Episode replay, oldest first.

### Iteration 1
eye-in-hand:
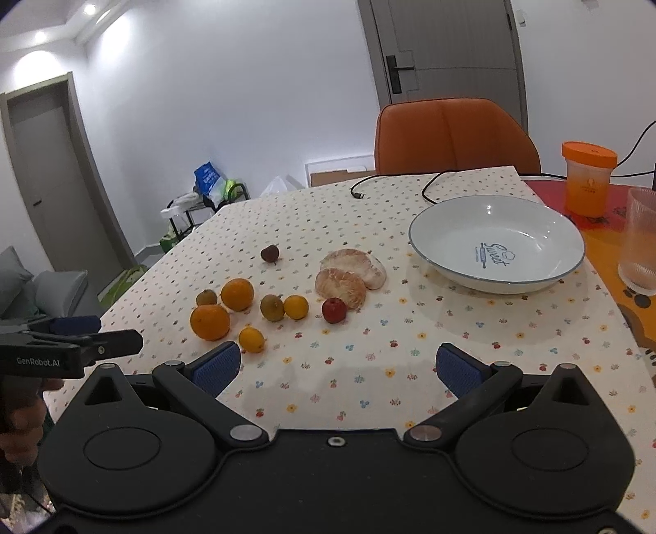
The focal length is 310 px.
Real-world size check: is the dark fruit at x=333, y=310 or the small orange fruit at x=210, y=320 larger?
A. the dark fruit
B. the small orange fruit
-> B
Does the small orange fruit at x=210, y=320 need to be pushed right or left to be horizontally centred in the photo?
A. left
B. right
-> B
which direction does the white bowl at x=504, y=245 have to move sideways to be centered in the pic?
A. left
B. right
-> A

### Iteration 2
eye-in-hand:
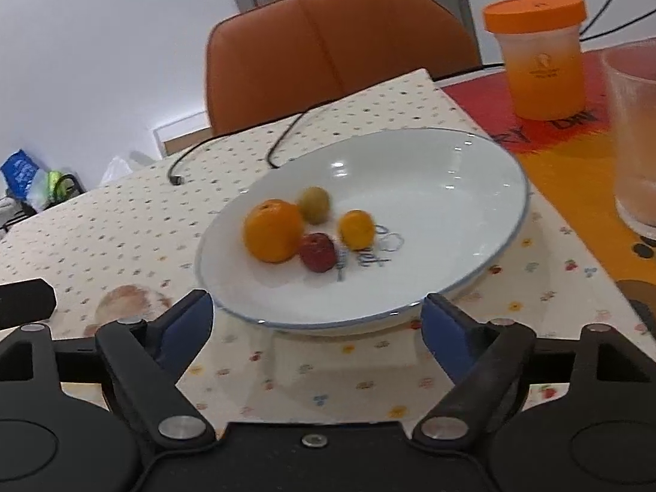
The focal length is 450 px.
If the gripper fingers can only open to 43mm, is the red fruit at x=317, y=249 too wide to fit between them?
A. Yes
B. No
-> B
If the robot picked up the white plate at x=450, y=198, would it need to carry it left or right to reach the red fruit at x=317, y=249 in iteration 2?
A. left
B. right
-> A
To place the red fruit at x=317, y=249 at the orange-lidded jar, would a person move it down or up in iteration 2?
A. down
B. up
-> B
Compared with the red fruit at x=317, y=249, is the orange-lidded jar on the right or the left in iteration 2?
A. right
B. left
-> A
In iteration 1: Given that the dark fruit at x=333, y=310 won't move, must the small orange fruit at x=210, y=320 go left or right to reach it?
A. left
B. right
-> B
